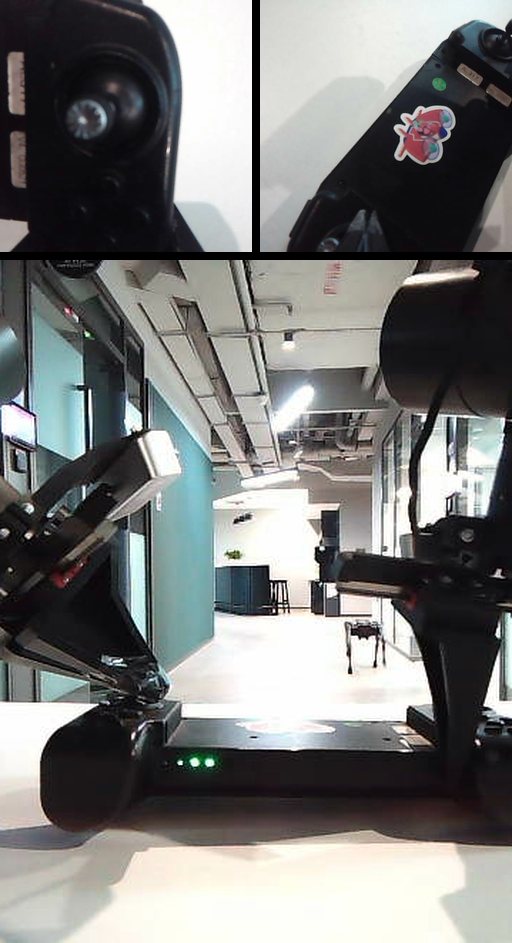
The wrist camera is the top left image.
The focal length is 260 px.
The gap between the jaw tips and the remote control at <39, 168> is about 3.5cm.
